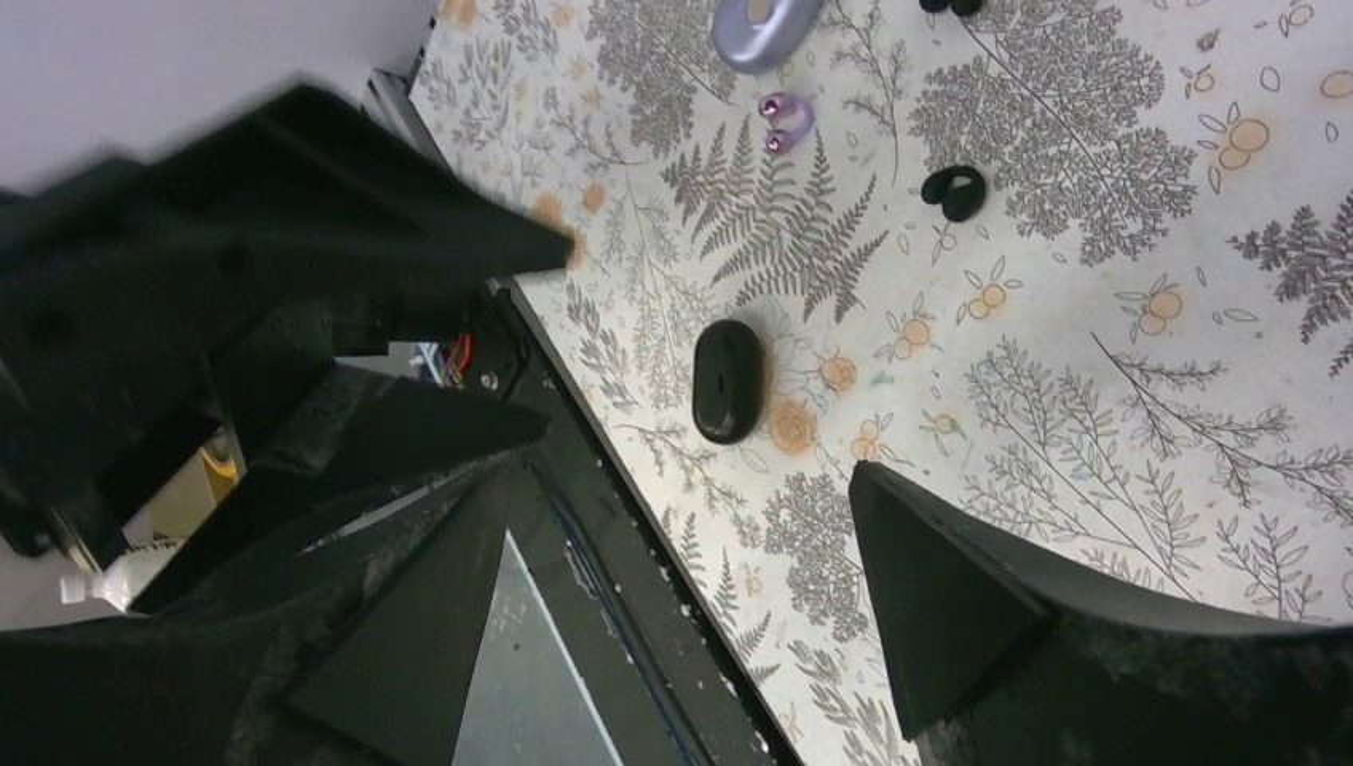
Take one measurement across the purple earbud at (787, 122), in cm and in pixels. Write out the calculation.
Physical size ≈ 2.7 cm
Edge pixels: (782, 93), (792, 148)
Size in pixels = √((792 - 782)² + (148 - 93)²) = 56 px
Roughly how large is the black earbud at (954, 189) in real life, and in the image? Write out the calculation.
Physical size ≈ 2.4 cm
Edge pixels: (935, 173), (978, 208)
Size in pixels = √((978 - 935)² + (208 - 173)²) = 55 px
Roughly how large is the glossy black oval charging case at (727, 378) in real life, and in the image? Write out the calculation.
Physical size ≈ 6.6 cm
Edge pixels: (722, 444), (732, 320)
Size in pixels = √((732 - 722)² + (444 - 320)²) = 124 px
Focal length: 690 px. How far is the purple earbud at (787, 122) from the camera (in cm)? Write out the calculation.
Distance from the camera = focal length × physical size / size in pixels = 690 × 2.7 / 56 = 33.3 cm
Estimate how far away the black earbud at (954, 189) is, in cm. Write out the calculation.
Distance from the camera = focal length × physical size / size in pixels = 690 × 2.4 / 55 = 30.1 cm
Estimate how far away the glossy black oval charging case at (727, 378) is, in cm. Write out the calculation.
Distance from the camera = focal length × physical size / size in pixels = 690 × 6.6 / 124 = 36.7 cm
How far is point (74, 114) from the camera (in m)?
0.596
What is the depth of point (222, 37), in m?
0.612
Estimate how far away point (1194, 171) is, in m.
0.241
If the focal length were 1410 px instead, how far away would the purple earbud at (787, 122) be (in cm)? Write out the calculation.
Distance from the camera = focal length × physical size / size in pixels = 1410 × 2.7 / 56 = 68.0 cm
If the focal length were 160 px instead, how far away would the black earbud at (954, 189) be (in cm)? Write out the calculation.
Distance from the camera = focal length × physical size / size in pixels = 160 × 2.4 / 55 = 7.0 cm
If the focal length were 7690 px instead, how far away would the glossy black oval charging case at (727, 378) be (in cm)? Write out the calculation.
Distance from the camera = focal length × physical size / size in pixels = 7690 × 6.6 / 124 = 409.3 cm
